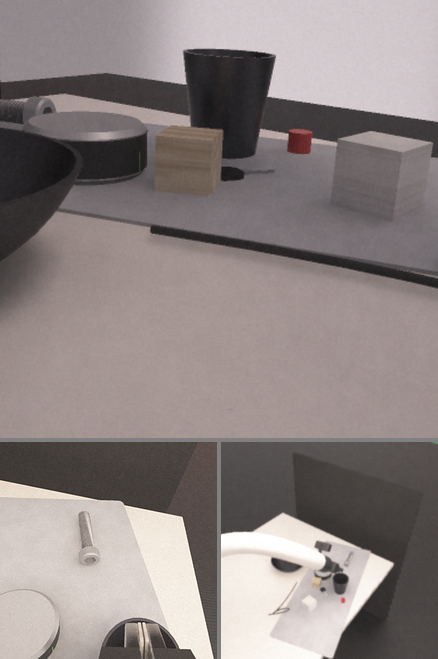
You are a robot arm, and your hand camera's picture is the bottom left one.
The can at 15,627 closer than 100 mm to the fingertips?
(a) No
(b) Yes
(a) No

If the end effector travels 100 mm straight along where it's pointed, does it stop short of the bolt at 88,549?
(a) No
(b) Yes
(b) Yes

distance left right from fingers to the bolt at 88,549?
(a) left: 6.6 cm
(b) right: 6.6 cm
(a) left: 6.6 cm

